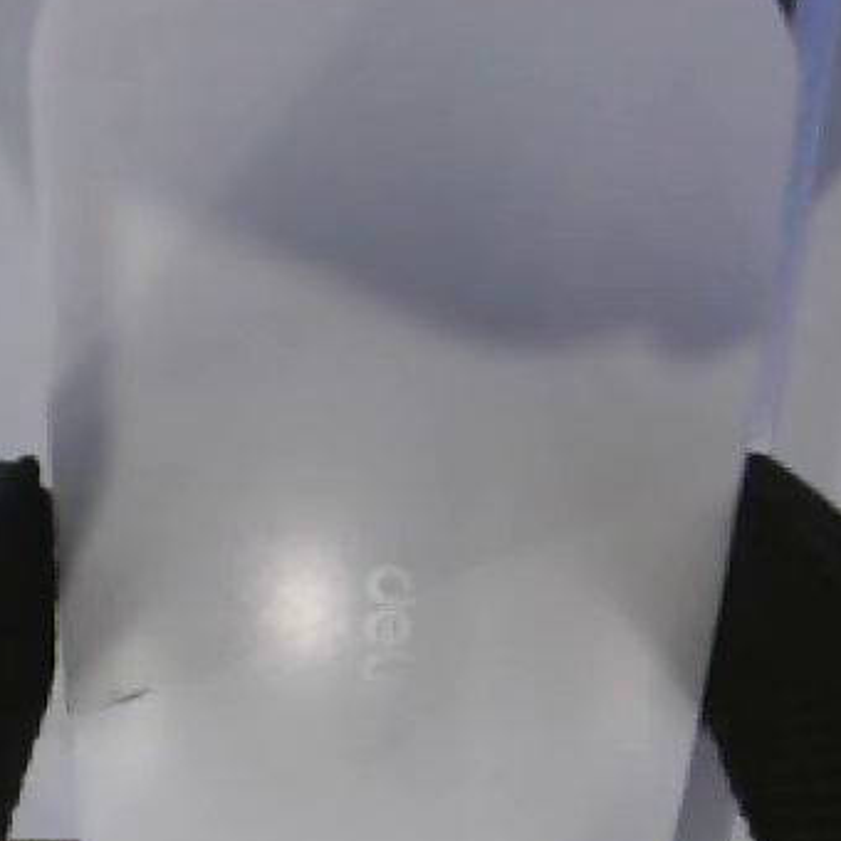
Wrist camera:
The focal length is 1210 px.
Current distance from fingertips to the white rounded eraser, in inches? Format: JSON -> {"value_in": 0.9}
